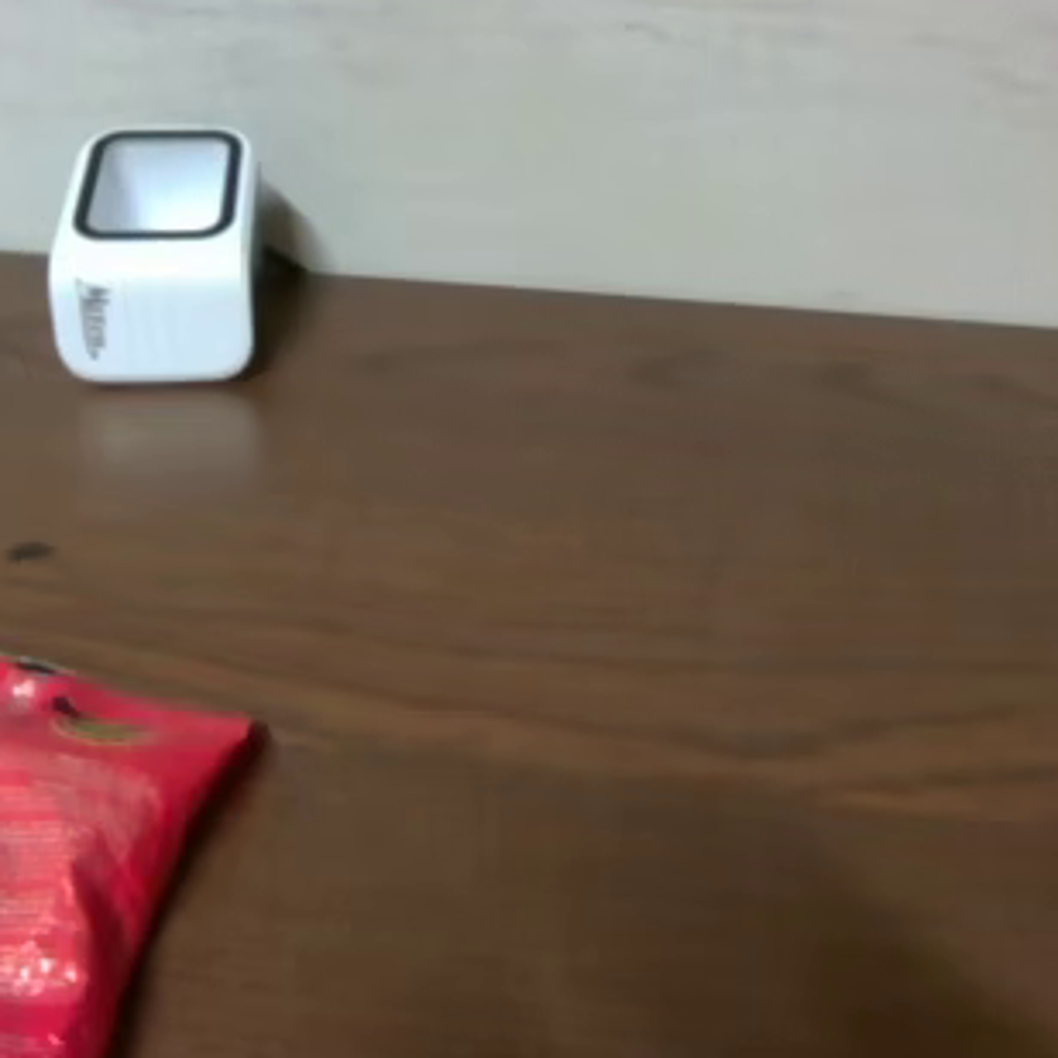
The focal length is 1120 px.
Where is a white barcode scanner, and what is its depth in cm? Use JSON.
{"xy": [152, 255], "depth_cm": 47.8}
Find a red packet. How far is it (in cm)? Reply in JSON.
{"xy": [84, 764], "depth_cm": 27.1}
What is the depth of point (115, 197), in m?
0.51
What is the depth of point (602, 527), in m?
0.42
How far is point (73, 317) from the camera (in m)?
0.48
